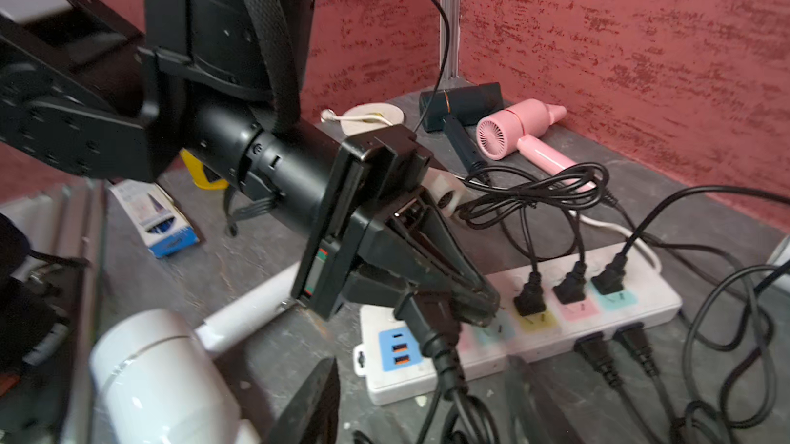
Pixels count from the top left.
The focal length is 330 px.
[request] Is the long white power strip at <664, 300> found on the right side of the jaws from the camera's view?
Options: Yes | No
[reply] Yes
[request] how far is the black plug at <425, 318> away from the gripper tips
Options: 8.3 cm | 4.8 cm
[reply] 4.8 cm
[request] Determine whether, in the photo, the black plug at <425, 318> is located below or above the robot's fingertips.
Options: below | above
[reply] above
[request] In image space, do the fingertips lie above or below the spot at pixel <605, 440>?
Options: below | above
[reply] above
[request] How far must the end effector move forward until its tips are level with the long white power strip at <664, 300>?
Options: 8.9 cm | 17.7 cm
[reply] 17.7 cm
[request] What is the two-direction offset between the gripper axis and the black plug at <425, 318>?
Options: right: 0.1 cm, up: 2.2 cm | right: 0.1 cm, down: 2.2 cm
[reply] right: 0.1 cm, down: 2.2 cm
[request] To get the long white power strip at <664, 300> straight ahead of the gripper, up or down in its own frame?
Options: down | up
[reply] down
